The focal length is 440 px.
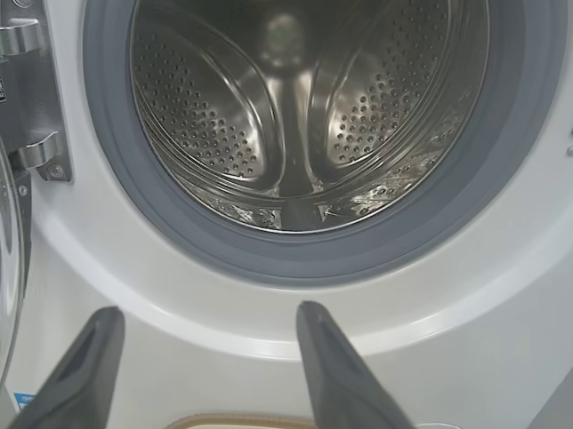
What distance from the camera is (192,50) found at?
0.559 m

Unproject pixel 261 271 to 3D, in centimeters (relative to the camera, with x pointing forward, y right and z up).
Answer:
(39.2, -2.3, -5.1)

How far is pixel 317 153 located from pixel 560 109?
1.062 feet

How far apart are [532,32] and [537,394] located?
0.350 metres

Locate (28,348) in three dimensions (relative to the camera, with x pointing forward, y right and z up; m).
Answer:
(0.392, -0.247, -0.130)

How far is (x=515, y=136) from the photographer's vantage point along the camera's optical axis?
1.126ft

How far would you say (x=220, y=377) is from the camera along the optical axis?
42.9cm

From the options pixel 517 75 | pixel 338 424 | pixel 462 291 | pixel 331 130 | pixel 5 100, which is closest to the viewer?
pixel 338 424

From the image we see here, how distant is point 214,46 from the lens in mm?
566

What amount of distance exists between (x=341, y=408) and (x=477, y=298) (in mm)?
362

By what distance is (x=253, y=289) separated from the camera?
399 mm

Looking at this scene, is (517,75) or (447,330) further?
(447,330)

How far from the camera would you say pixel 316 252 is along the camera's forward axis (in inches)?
15.59

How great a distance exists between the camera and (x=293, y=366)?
429mm

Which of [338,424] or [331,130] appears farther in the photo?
[331,130]

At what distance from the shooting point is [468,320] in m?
0.412

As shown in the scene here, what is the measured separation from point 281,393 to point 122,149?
0.289 m

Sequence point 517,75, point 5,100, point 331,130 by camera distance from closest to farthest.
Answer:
point 5,100 → point 517,75 → point 331,130

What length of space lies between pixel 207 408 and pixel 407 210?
282 mm

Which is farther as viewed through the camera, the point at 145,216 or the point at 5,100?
the point at 145,216

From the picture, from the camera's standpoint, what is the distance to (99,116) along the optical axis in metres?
0.302

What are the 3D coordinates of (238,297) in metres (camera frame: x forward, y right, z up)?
(0.402, -0.045, -0.076)

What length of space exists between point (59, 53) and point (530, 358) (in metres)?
0.473
